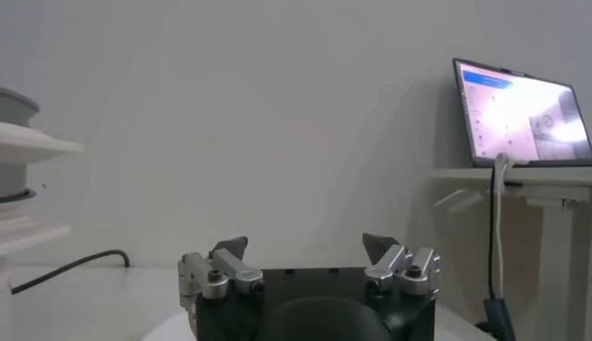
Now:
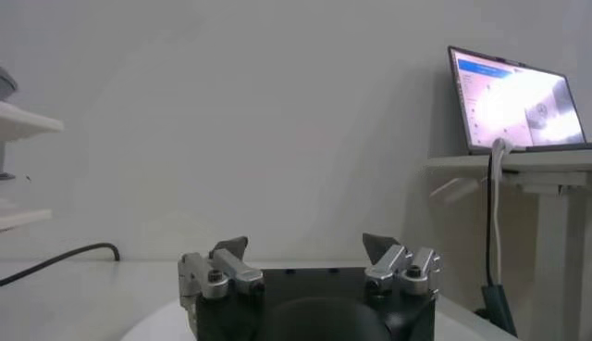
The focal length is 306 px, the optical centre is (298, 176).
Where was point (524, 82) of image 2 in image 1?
[529, 93]
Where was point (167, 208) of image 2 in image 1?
[175, 217]
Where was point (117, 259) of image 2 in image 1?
[126, 266]
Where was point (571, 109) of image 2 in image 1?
[577, 120]
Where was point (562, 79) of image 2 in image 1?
[569, 89]
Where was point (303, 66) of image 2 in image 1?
[309, 78]
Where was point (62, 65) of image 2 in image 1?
[77, 78]
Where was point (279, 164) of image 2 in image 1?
[285, 174]
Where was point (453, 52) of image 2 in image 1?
[458, 64]
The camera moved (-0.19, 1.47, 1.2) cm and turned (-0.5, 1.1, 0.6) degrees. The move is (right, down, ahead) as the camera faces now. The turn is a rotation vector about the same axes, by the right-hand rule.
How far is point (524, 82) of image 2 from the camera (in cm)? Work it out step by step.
Match in image 1: (529, 93)
Lens distortion: small
Corrected for the turn = (529, 93) rotated by (0.5, -1.1, -0.6) degrees = (520, 89)
Parallax in y = 89 − 82 = 7 px, too small to triangulate
Depth ≈ 79.3 cm
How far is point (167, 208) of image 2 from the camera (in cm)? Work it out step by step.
Match in image 1: (175, 217)
Lens distortion: small
Corrected for the turn = (175, 217) rotated by (0.5, -1.1, -0.6) degrees = (169, 216)
Parallax in y = 216 − 208 = 8 px, too small to triangulate
Depth ≈ 57.0 cm
